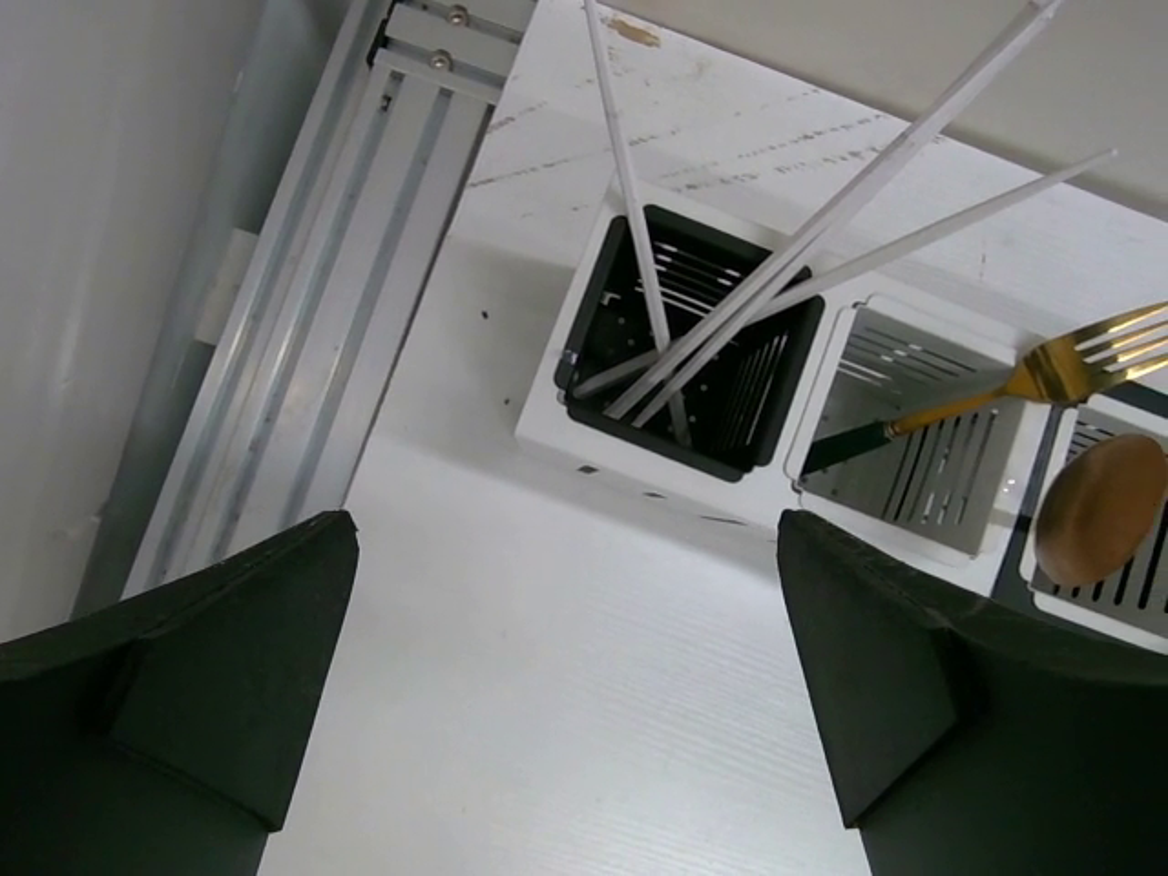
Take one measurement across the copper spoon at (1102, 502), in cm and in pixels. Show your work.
True size ≈ 4.9 cm
Opposite edges: (1061, 586), (1137, 433)
Apparent size = sqrt((1137 - 1061)^2 + (586 - 433)^2) = 171 px
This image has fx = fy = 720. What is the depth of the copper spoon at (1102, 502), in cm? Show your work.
Depth = focal length * true size / apparent size = 720 * 4.9 / 171 = 20.6 cm
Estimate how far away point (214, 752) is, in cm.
9.6
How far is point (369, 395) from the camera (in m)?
0.39
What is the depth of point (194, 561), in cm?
38.9
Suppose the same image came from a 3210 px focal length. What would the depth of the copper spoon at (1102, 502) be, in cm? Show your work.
Depth = focal length * true size / apparent size = 3210 * 4.9 / 171 = 92.0 cm
